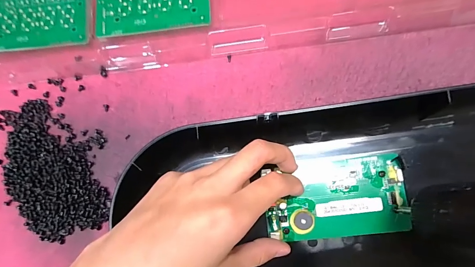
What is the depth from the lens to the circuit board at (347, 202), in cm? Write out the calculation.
Edge pixels: (265, 214), (408, 201)
Actual span across the line of sight ≈ 11.2 cm
Span in the image = √((408 − 265)² + (214 − 201)²) = 144 px
Focal length ≈ 290 px
Depth = focal length × actual span ÷ span in the image = 290 × 11.2 ÷ 144 = 22.6 cm
